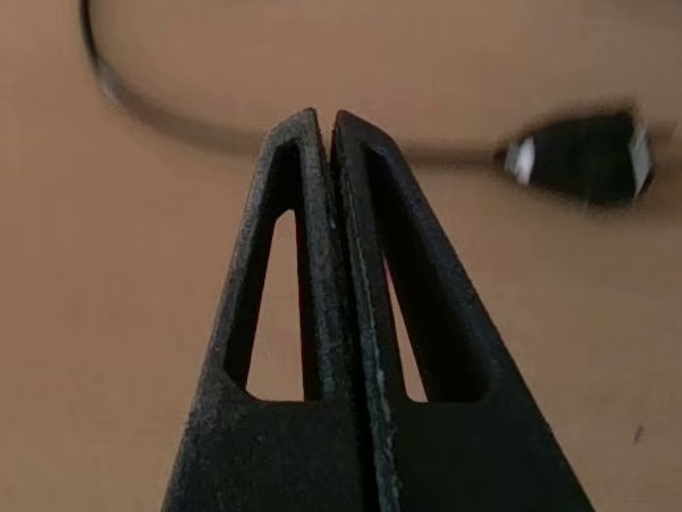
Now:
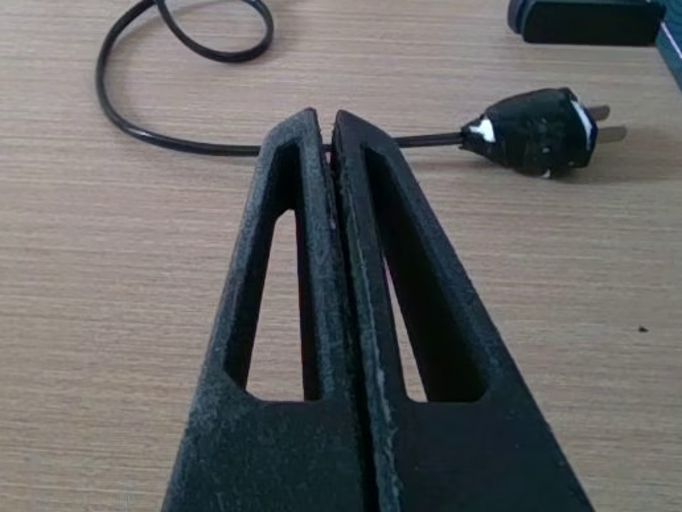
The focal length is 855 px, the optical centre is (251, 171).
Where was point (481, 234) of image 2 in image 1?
[494, 280]
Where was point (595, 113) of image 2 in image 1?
[657, 136]
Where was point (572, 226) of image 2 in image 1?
[597, 277]
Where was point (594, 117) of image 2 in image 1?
[654, 144]
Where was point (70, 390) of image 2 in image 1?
[33, 456]
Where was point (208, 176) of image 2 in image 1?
[199, 165]
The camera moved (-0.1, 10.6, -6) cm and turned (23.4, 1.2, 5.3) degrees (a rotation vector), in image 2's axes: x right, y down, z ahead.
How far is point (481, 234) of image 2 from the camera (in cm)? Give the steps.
Match in image 1: (494, 280)
Lens distortion: small
With the camera's turn undone = (494, 280) rotated by (-23.4, -1.2, -5.3) degrees = (536, 648)
Shift in y = 648 - 234 = 414 px
Pixels from centre = 648 - 171 = 477 px
Depth = (focal length * move down - pixels from centre * move ahead) / shift = (855 * 10.6 - 477 * (-6)) / 414 = (9063 - (-2862)) / 414 = 11925 / 414 = 28.8 cm
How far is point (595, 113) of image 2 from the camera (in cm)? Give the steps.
Match in image 1: (657, 136)
Lens distortion: small
With the camera's turn undone = (657, 136) rotated by (-23.4, -1.2, -5.3) degrees = (670, 458)
Shift in y = 458 - 113 = 345 px
Pixels from centre = 458 - 171 = 287 px
Depth = (focal length * move down - pixels from centre * move ahead) / shift = (855 * 10.6 - 287 * (-6)) / 345 = (9063 - (-1722)) / 345 = 10785 / 345 = 31.3 cm
